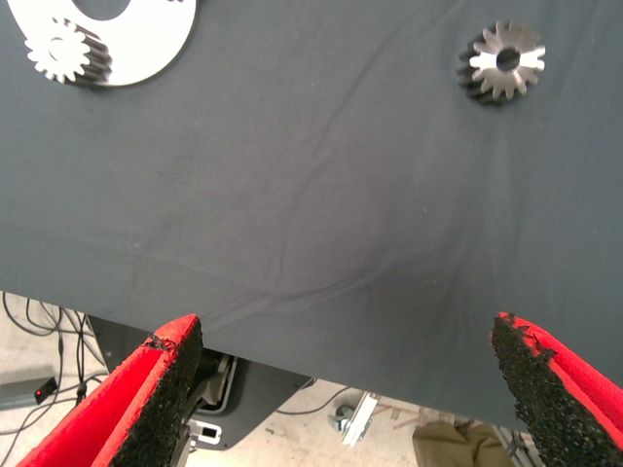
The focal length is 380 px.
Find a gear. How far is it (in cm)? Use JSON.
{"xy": [68, 53], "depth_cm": 24.4}
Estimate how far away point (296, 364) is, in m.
0.314
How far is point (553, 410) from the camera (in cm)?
7.5
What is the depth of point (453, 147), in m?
0.289
